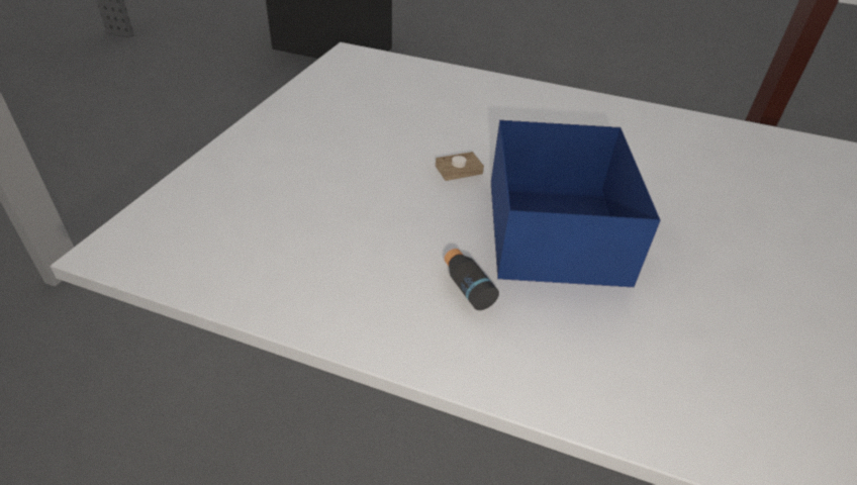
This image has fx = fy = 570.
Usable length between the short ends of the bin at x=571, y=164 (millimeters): 262 millimetres
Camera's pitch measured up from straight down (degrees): 49 deg
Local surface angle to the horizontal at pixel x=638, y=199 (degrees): 90 deg
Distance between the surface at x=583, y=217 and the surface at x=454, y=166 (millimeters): 353 millimetres
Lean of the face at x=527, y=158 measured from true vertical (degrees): 0 deg
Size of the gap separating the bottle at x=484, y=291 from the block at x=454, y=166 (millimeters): 233 millimetres
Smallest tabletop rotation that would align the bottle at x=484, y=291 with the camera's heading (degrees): 29 deg
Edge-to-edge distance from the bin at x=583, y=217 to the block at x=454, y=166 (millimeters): 31 millimetres
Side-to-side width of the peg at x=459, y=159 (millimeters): 27 millimetres
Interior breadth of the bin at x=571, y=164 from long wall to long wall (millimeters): 212 millimetres
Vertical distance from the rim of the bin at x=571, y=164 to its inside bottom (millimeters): 134 millimetres
